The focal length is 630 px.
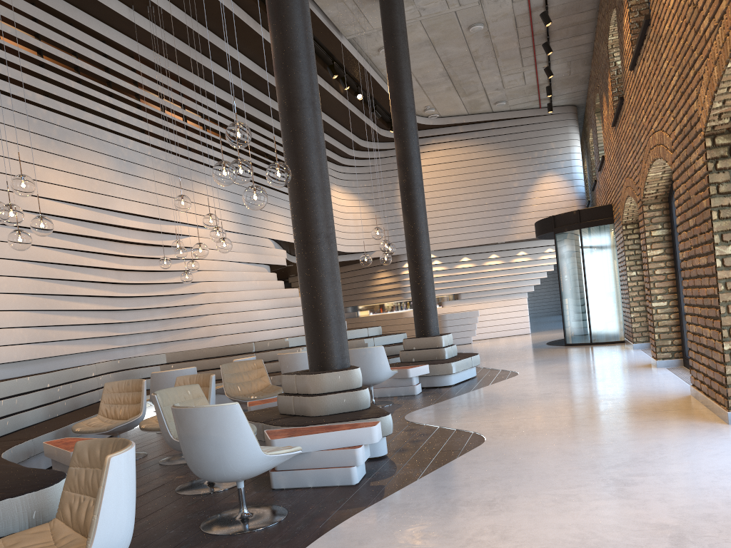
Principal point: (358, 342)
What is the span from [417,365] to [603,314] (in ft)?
18.9

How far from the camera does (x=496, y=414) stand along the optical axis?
640 cm

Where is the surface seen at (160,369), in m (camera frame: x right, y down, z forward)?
(-3.11, 0.43, 9.89)

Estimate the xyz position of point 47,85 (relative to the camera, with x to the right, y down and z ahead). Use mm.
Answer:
(-3612, -2986, 7316)

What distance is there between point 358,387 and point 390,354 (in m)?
5.74

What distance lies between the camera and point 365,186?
17.5 meters

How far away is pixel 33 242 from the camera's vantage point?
22.9ft

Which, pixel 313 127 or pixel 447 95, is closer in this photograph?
pixel 313 127

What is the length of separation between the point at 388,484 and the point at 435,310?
5.73 meters

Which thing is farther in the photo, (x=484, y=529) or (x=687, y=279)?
(x=687, y=279)

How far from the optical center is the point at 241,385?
7.64m

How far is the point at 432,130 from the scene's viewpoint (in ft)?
55.9

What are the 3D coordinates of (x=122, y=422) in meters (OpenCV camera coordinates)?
(-2.24, 0.77, 5.99)

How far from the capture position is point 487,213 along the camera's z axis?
17.3 m

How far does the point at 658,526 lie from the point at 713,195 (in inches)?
116

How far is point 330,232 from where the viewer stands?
18.1 ft

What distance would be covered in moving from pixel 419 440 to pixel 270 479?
160cm

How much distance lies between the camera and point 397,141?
31.6 feet

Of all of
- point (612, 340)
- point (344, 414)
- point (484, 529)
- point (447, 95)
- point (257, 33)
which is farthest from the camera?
point (447, 95)

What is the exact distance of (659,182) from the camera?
7904 millimetres

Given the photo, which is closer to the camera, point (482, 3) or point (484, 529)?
point (484, 529)

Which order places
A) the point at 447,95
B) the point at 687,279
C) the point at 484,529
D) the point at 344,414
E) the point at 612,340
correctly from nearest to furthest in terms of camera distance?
1. the point at 484,529
2. the point at 344,414
3. the point at 687,279
4. the point at 612,340
5. the point at 447,95

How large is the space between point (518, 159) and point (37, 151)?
43.2ft
